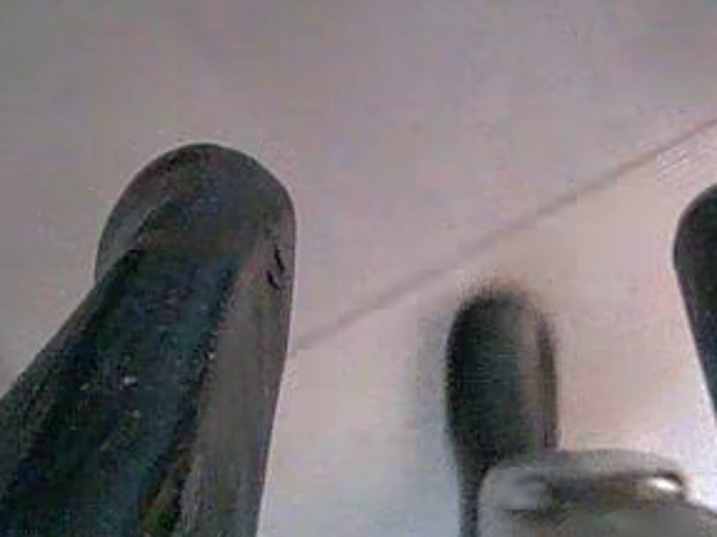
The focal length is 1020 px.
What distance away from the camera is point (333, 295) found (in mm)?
686

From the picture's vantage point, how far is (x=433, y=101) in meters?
0.670

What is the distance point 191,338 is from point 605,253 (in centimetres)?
60.8

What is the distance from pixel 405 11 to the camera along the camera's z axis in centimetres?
67.0

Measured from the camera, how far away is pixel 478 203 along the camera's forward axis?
0.669 metres

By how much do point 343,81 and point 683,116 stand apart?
0.740 ft

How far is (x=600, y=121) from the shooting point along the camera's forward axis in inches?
25.80

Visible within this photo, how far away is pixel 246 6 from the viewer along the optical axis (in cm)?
68.7

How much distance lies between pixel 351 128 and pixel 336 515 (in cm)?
25.4

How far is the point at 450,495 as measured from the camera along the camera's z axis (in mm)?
680

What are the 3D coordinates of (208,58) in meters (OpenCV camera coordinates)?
(-0.102, -0.144, 0.692)

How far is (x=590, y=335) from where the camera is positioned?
0.664 m

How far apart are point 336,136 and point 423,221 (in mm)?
81

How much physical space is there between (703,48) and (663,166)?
82 mm

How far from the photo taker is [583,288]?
0.663 m

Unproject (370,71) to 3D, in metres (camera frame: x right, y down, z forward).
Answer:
(0.008, -0.133, 0.675)

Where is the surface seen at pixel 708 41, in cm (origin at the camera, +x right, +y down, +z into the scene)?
(22.9, -14.8, 64.4)
